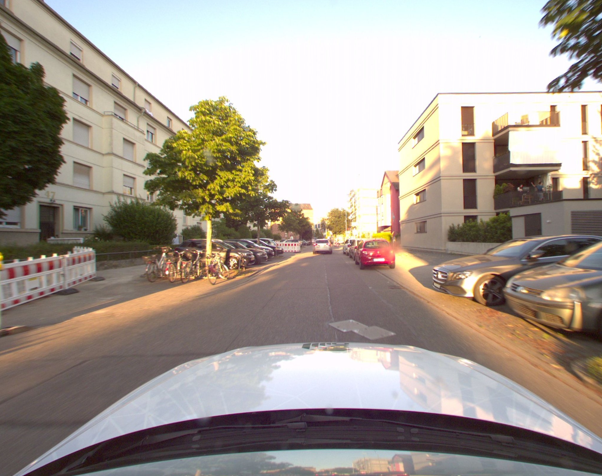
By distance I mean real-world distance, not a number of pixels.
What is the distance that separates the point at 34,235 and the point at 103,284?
11783 mm

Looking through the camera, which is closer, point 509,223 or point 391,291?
point 391,291

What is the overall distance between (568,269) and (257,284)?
8.47m

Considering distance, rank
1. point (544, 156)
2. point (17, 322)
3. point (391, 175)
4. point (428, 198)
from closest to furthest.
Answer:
point (17, 322), point (544, 156), point (428, 198), point (391, 175)

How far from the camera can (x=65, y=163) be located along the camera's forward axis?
40.6 ft

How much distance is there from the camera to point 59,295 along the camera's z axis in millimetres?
8706

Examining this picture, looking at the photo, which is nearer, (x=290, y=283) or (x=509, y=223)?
(x=290, y=283)

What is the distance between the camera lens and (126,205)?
21980 millimetres

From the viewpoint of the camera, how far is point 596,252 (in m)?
4.50

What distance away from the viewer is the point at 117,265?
48.0 feet

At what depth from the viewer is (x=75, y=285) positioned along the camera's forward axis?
9491 millimetres

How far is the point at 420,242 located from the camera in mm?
27118

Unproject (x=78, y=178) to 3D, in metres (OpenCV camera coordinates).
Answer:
(-15.55, -4.17, 21.49)

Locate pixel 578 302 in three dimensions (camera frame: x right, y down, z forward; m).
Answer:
(3.88, 0.88, 3.73)

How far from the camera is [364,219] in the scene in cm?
6767

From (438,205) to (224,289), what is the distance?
759 inches

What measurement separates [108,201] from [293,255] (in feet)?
50.9

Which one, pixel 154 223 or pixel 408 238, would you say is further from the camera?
pixel 408 238

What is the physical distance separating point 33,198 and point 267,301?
12.0 meters

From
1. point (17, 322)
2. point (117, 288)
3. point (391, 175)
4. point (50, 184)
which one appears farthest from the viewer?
point (391, 175)

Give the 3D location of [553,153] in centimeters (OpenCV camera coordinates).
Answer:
(1839, -605, 1944)

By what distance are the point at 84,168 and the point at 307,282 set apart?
68.7ft

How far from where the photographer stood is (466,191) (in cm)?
2204
